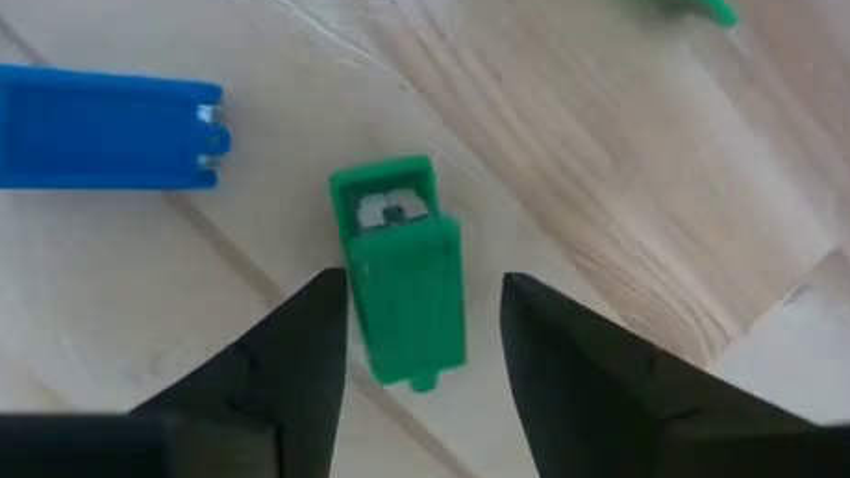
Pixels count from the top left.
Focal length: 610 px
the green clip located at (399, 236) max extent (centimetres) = 4.1
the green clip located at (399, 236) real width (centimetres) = 1.8
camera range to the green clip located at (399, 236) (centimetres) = 9.7
